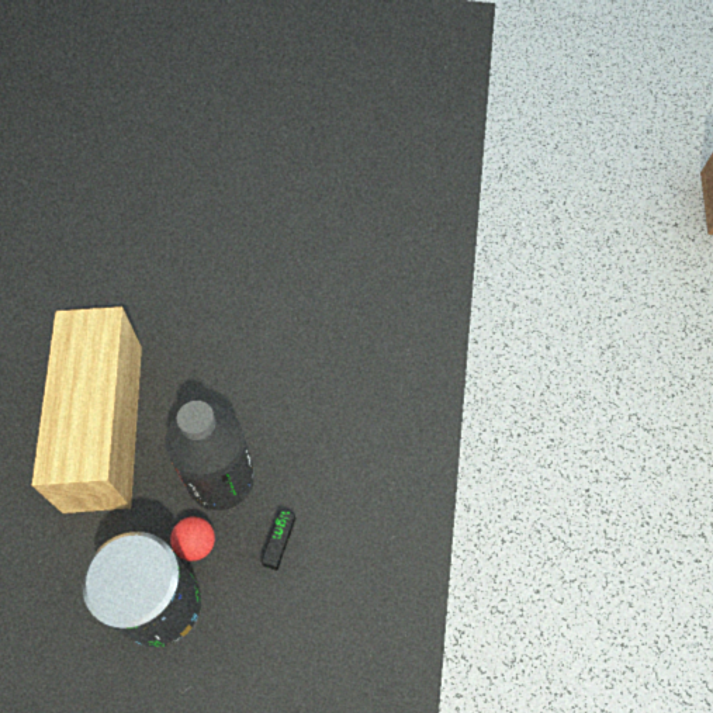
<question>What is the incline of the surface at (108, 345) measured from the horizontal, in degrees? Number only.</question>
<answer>0</answer>
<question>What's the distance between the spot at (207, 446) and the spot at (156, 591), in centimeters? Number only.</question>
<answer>12</answer>
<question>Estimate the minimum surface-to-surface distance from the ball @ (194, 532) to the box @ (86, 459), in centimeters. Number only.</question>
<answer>6</answer>
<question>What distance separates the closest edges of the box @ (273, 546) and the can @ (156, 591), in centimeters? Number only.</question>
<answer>6</answer>
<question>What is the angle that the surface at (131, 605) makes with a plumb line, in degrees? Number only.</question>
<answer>90</answer>
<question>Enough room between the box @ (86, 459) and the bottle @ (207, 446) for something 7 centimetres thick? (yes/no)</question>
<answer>no</answer>
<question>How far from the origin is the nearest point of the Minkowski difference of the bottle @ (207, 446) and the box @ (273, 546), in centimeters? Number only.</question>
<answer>4</answer>
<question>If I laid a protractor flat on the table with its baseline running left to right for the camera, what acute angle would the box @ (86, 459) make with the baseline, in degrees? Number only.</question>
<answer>85</answer>
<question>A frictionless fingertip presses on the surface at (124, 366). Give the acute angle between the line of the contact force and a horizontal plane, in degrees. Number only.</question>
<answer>1</answer>
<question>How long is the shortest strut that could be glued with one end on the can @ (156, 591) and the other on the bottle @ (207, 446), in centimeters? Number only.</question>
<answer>6</answer>
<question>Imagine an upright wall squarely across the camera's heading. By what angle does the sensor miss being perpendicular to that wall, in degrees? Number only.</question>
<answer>31</answer>
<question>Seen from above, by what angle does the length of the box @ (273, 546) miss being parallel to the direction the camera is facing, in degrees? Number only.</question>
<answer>14</answer>
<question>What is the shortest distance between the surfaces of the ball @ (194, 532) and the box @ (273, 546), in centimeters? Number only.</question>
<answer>5</answer>
